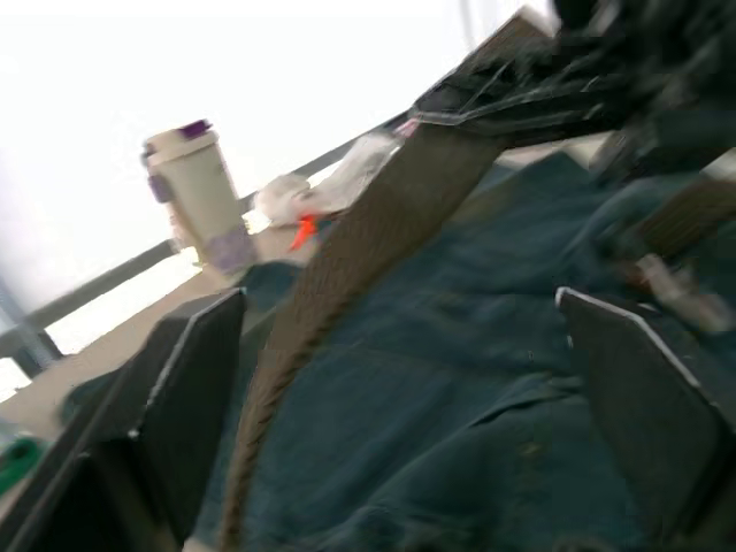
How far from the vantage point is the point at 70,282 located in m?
0.673

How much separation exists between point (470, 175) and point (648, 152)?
5.9 cm

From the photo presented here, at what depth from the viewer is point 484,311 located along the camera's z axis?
1.062 ft

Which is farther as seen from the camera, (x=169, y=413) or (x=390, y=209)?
(x=390, y=209)

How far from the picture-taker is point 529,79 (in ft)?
0.490

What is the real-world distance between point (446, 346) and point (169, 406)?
25.4 cm

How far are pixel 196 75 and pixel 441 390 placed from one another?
78.1cm

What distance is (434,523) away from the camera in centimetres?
20.0

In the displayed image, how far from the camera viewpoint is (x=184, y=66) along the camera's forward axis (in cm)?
80.3

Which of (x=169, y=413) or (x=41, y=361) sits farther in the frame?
(x=41, y=361)

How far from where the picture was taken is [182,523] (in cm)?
6.9

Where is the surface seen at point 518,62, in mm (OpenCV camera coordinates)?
(50, -71, 151)

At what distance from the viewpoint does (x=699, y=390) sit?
0.061 meters

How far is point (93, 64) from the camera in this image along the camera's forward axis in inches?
27.84

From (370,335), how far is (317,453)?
10.7cm

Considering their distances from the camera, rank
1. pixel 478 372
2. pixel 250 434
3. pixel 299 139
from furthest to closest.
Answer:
pixel 299 139, pixel 478 372, pixel 250 434

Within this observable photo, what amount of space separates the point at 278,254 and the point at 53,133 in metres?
0.404

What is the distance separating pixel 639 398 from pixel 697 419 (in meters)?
0.013

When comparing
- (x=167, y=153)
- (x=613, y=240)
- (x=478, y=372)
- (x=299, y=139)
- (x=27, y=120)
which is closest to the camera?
(x=478, y=372)

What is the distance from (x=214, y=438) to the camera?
0.080m

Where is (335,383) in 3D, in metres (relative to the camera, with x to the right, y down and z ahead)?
(-0.023, 0.075, 0.314)

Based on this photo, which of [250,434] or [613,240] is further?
[613,240]

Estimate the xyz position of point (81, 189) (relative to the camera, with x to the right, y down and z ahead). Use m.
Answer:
(-0.442, -0.132, 0.687)
